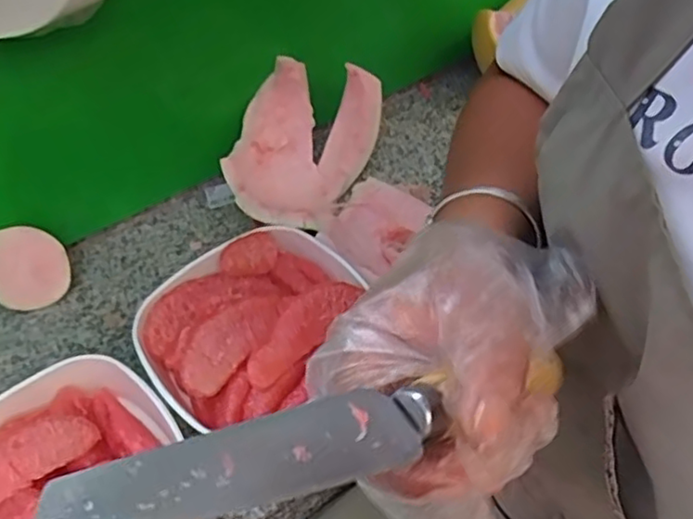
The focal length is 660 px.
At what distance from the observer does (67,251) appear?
59.8 cm

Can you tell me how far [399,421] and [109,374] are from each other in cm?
35.4

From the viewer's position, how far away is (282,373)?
0.463 metres

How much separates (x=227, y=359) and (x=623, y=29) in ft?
1.107

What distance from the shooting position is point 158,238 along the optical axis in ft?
2.062

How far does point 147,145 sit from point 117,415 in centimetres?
27.4

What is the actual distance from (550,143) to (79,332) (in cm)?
44.9

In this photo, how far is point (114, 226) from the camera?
0.634m

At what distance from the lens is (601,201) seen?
0.755ft

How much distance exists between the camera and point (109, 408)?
47.5 cm

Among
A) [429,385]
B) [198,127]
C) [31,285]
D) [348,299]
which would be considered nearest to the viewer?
[429,385]

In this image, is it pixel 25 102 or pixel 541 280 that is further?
pixel 25 102

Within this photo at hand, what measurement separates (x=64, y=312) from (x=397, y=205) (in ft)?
1.008

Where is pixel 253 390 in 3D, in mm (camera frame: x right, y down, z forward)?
(-65, 92, 461)

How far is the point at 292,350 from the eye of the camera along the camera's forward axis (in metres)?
0.469

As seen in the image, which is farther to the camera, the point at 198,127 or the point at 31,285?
the point at 198,127

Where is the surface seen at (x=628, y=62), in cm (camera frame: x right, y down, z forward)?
(9.7, -6.8, 22.4)

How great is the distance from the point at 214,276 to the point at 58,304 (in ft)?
0.533

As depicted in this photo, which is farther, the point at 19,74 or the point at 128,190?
the point at 128,190

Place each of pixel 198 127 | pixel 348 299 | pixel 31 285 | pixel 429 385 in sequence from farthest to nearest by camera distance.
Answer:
1. pixel 198 127
2. pixel 31 285
3. pixel 348 299
4. pixel 429 385

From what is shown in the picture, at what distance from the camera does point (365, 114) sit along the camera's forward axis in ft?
2.032

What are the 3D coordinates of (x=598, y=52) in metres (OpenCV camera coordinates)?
(0.089, -0.073, 0.230)

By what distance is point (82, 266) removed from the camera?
61.5cm
